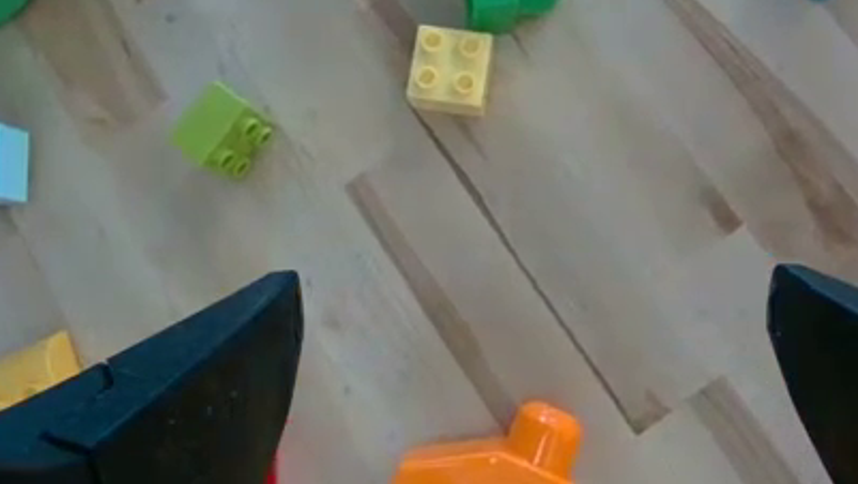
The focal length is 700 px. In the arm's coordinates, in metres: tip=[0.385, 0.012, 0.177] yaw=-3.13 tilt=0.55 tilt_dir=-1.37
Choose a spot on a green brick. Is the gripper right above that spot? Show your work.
Green brick: at (221, 131)
Spot straight below the gripper: (566, 316)
Offset right in the picture ≈ -0.135 m
Offset up in the picture ≈ 0.071 m
Picture right, in the arm's axes = (cos(yaw), sin(yaw)) = (cos(-3.13), sin(-3.13)) = (-1.000, -0.012)
Picture up, in the arm's axes = (-sin(yaw), cos(yaw)) = (0.012, -1.000)
Move = offset right × picture right + offset up × picture up = -0.135 × (-1.000, -0.012) + 0.071 × (0.012, -1.000) = (0.136, -0.069) m
New position = tip + move = (0.385, 0.012) + (0.136, -0.069) = (0.521, -0.057) m
Distance to move = √(0.136² + (-0.069)²) = 0.153 m
Lined up (within 0.02 m)? 0.153 ≥ 0.02, so no
